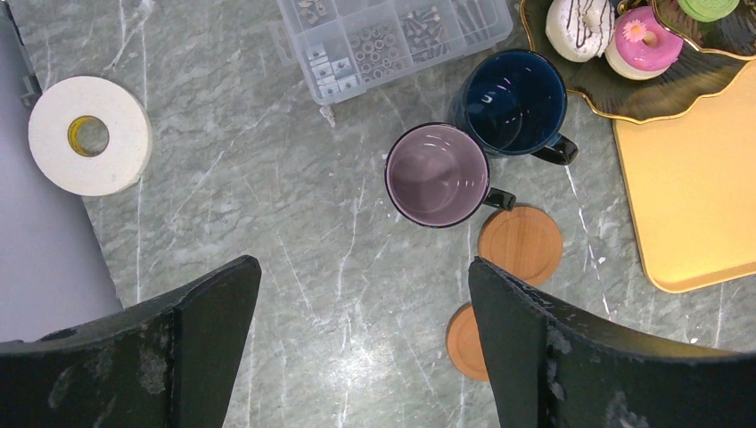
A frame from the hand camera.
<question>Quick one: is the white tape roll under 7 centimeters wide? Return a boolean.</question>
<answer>false</answer>
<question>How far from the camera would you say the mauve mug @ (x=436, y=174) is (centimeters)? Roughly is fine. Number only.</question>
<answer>41</answer>
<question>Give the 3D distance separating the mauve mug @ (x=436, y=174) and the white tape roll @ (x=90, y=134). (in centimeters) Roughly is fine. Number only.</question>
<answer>36</answer>
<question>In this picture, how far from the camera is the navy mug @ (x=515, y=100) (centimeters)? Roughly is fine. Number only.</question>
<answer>39</answer>
